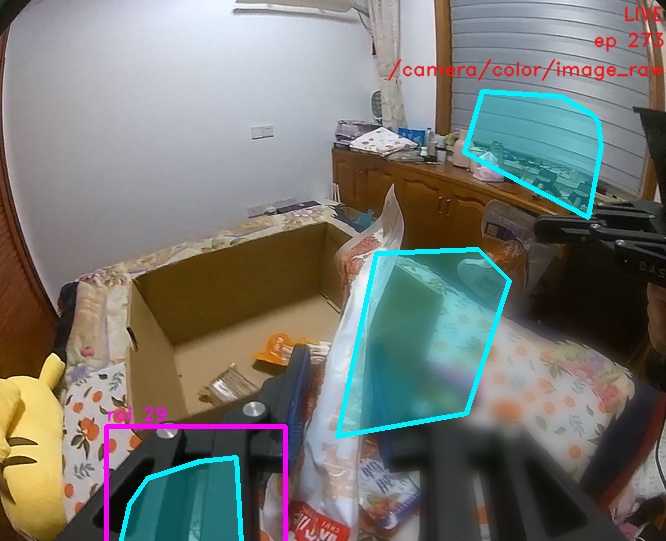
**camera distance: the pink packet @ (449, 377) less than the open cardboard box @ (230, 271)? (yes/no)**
Yes

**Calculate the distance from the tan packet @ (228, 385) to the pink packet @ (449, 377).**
Around 0.26 meters

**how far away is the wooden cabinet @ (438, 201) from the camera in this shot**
Around 1.55 meters

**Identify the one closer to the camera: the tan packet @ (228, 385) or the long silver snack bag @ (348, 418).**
The long silver snack bag

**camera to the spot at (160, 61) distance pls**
Around 1.27 meters

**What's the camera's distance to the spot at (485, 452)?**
Around 0.06 meters

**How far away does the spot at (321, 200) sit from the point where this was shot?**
Around 2.49 meters

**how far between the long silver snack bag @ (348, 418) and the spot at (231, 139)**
Around 2.14 meters

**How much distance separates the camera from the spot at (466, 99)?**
Around 1.57 meters

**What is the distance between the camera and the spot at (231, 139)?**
Around 1.84 meters

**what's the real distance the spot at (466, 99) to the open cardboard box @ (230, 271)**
Around 1.95 meters

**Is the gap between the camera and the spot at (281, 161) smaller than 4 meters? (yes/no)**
Yes

